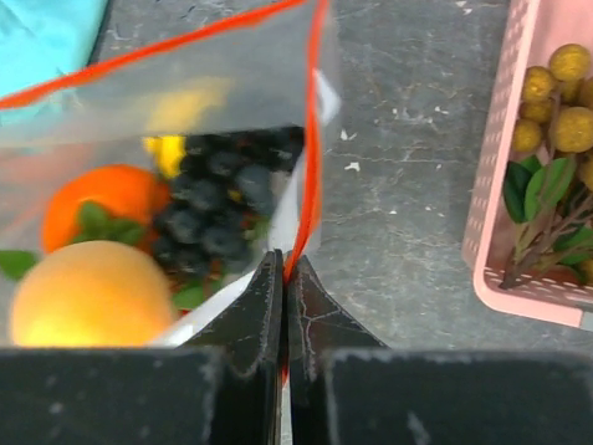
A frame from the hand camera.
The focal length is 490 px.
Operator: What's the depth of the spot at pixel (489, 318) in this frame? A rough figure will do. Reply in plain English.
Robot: Judging by eye, the spot at pixel (489, 318) is 37 cm from the camera.
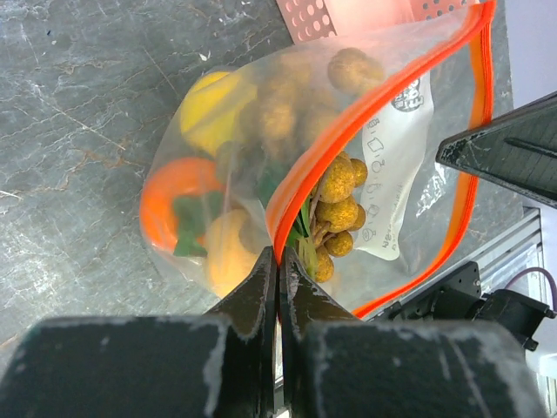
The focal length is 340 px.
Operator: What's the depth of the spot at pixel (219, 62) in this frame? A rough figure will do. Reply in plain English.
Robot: Judging by eye, the spot at pixel (219, 62) is 34 cm from the camera.
